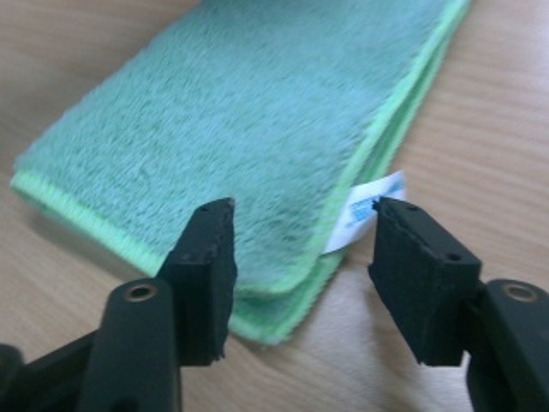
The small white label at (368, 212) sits 0.113 m from the camera.
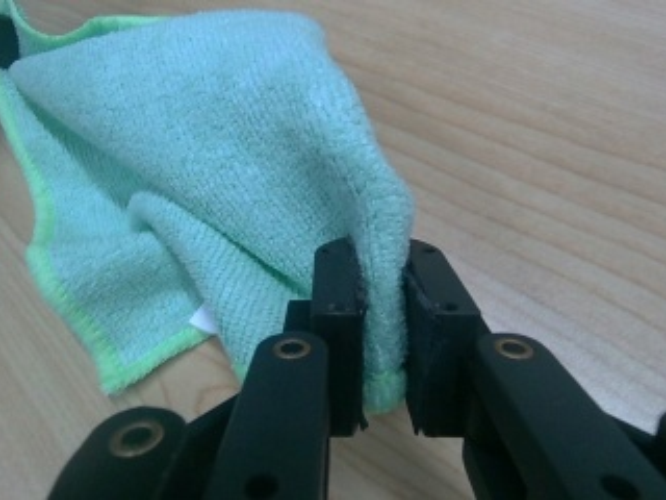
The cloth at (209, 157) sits 0.126 m from the camera.
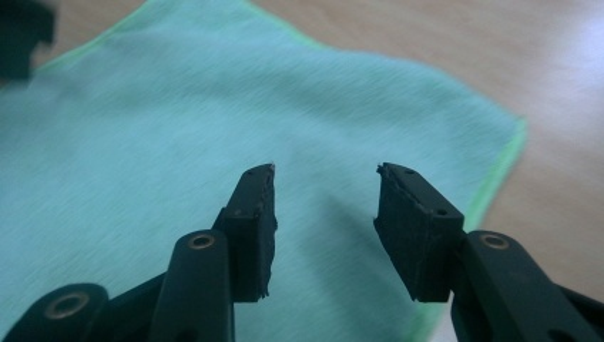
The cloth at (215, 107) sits 0.176 m from the camera.
